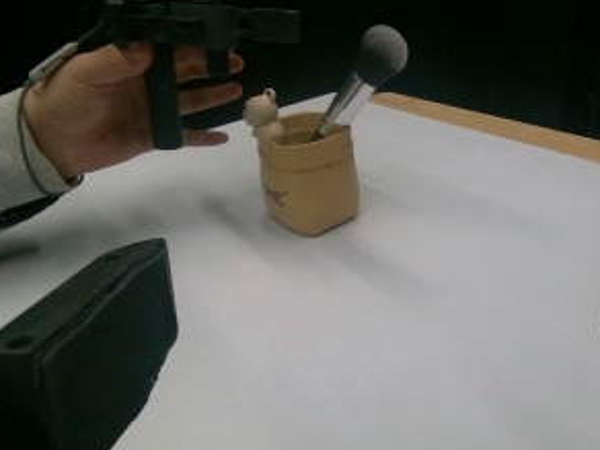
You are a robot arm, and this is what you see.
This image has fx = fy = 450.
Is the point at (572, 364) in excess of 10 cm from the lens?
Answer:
Yes
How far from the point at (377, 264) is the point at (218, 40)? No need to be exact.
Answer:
18 cm
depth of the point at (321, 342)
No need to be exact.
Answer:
26 cm
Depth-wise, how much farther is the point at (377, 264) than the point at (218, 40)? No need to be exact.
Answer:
4 cm
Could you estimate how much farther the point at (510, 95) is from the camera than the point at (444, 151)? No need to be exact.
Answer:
103 cm
